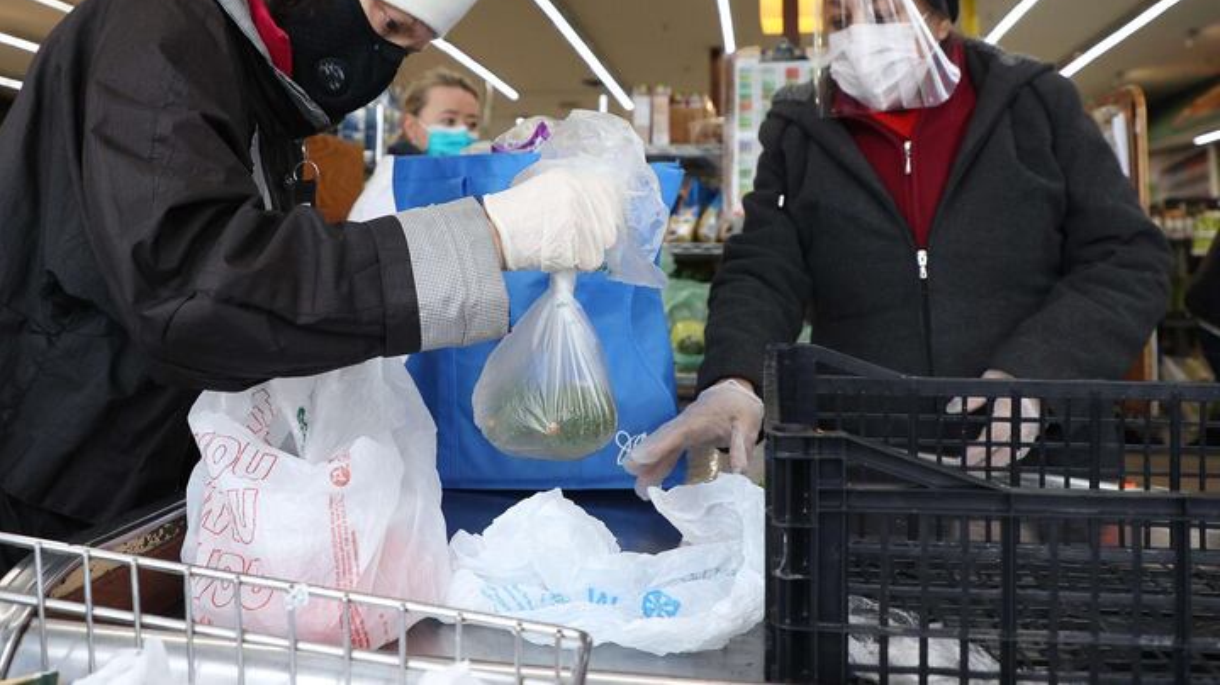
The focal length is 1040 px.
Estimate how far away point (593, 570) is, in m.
1.028
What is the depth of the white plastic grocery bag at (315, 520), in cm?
91.5
